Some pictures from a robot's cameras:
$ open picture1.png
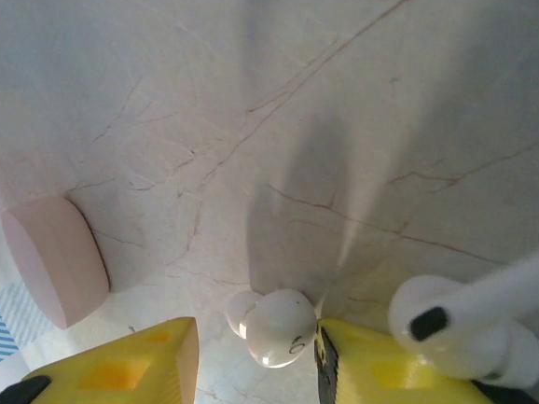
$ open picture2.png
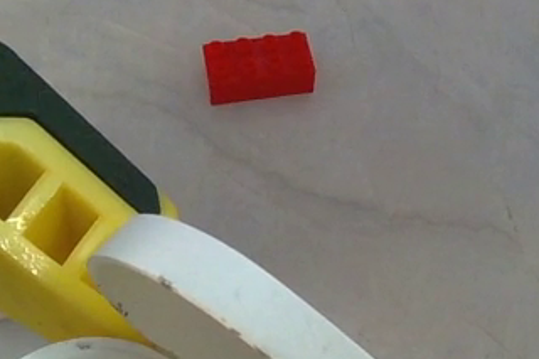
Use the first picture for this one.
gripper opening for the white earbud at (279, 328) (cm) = 1.7
